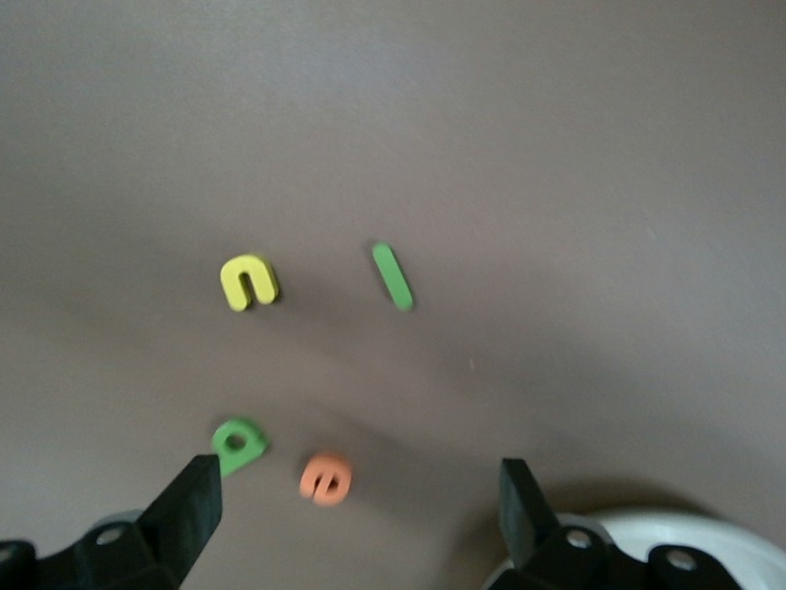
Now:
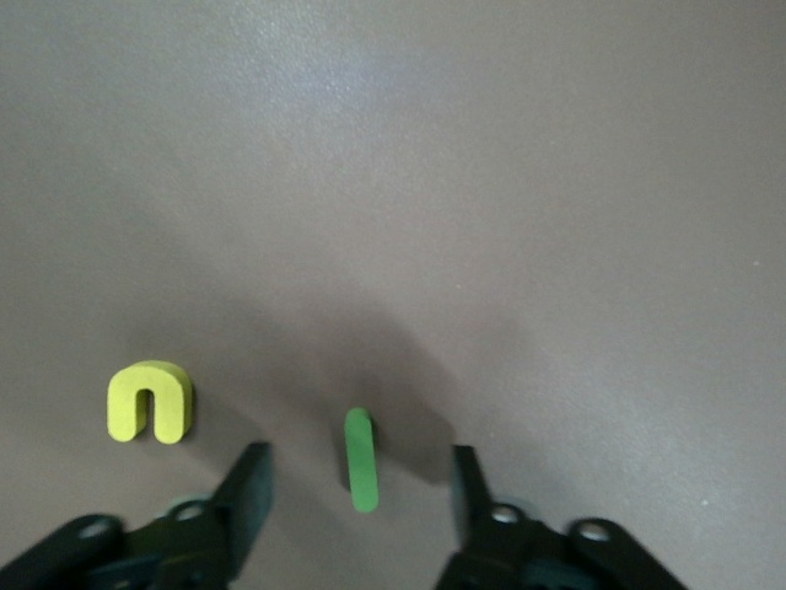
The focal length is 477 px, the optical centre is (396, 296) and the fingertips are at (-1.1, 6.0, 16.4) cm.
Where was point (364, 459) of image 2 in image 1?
[393, 271]
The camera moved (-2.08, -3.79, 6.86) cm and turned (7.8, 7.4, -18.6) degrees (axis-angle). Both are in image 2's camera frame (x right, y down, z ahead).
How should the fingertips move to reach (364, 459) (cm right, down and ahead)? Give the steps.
Match in image 1: (393, 271)
Lens distortion: small
With the camera's turn undone = (393, 271) rotated by (-7.8, -7.4, 18.6) degrees = (330, 325)
Disparity in y = 325 - 459 = -134 px
Pixels from centre = 325 - 296 = 29 px
Depth = (focal length · move down - pixels from centre · move ahead) / disparity = (477 · (-3.79) - 29 · 6.86) / (-134) = (-1807.83 - 198.94) / (-134) = -2006.77 / (-134) = 15.0 cm
Right of the camera = (x - centre x) · depth / focal length = (364 - 396) · 15.0 / 477 = -1.0 cm
Down from the camera = (y - centre y) · depth / focal length = (459 - 296) · 15.0 / 477 = 5.1 cm
Offset = (right, down, depth) - fingertips = (-1.0, 5.1, 15.0) - (-1.1, 6.0, 16.4) = (0.1, -0.9, -1.4) cm
Would the fingertips close on that exact spot? maybe
